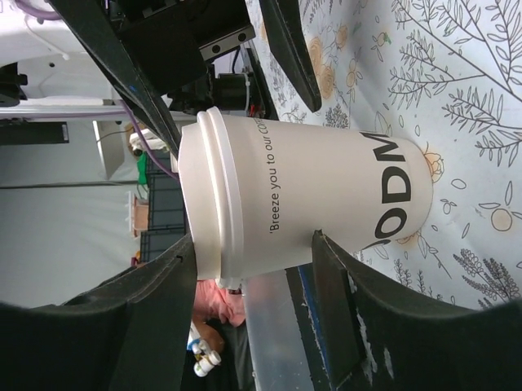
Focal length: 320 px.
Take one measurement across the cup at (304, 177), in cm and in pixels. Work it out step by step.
True size ≈ 7.1 cm
Edge pixels: (291, 266), (313, 126)
Size in the image = √((313 − 291)² + (266 − 126)²) = 142 px
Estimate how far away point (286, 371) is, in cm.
46.0
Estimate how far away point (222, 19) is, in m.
0.21
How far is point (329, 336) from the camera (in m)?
0.12
